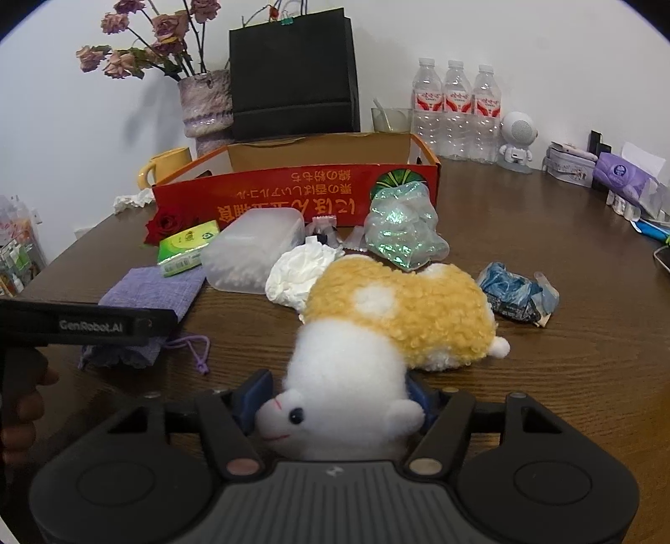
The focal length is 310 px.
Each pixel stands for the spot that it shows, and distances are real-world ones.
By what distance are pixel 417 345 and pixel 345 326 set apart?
0.101ft

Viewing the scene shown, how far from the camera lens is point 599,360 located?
0.16 m

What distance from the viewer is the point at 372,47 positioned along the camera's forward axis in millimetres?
498

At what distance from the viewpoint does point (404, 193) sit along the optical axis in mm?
239

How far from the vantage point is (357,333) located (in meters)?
0.12

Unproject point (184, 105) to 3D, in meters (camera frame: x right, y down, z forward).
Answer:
(-0.336, -0.435, 0.528)

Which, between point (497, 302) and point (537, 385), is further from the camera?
point (497, 302)

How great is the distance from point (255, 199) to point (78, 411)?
10.34 inches

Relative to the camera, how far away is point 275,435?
100 millimetres

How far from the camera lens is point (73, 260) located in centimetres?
36.0

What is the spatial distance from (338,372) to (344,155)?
0.46 m

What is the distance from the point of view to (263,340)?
202 mm

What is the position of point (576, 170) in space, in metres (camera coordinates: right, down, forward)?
(0.524, -0.287, 0.484)

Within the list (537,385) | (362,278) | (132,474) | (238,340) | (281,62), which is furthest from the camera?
(281,62)

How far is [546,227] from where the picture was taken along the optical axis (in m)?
0.32

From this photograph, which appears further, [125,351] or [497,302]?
[497,302]

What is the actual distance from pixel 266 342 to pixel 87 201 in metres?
1.22

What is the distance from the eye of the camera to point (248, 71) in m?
0.48

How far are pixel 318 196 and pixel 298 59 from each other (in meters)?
0.39

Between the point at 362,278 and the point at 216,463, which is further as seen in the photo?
the point at 362,278

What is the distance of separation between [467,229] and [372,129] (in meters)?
0.44

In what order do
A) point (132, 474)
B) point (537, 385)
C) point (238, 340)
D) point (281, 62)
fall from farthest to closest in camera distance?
point (281, 62) → point (238, 340) → point (537, 385) → point (132, 474)

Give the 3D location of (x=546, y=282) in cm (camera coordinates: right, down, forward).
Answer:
(15.9, -1.4, 19.8)
